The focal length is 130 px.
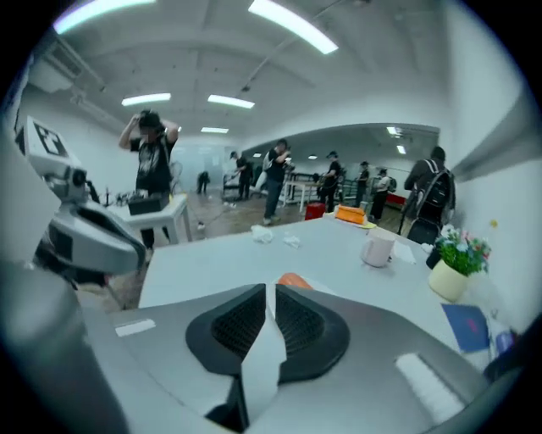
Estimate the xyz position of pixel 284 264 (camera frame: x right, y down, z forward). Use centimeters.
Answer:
(3.6, 11.6, 31.6)

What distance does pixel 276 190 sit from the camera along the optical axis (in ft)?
7.65

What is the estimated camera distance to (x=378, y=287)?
0.734 feet

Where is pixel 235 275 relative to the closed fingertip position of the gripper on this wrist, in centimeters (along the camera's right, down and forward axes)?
(-7.3, 7.5, 16.1)

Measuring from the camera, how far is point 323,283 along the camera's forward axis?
25.4 centimetres

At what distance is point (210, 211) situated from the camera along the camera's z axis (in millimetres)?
2875

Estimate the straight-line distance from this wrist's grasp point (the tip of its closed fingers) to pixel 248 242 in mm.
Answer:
308

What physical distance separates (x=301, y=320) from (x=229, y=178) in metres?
4.36

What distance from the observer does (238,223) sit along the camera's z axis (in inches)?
93.43

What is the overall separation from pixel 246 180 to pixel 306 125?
2.32 metres

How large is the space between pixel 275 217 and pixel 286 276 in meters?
2.37

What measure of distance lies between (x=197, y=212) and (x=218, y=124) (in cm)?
391.1

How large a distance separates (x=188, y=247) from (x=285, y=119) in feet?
13.92

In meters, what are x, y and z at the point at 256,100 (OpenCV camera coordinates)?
(-0.448, -3.631, 3.114)

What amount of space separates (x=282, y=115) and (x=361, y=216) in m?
4.16

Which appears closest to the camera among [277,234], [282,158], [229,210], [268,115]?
[277,234]

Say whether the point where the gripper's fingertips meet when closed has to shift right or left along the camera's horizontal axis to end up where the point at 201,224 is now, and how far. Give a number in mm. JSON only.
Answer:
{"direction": "left", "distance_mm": 1214}

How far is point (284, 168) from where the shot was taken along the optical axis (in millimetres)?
2240

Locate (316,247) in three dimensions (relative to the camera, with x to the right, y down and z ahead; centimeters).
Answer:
(14.5, 9.3, 39.0)

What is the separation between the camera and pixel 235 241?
40.5cm

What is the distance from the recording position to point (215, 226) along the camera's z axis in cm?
219.4

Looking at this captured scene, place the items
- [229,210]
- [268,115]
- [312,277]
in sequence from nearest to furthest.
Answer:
[312,277]
[229,210]
[268,115]

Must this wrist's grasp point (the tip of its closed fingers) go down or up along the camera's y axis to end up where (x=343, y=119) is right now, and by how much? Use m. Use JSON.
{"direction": "up", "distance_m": 2.048}

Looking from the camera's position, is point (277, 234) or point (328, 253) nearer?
point (328, 253)

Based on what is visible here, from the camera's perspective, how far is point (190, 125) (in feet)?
12.52

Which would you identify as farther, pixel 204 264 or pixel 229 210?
pixel 229 210

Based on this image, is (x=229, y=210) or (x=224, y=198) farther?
(x=224, y=198)
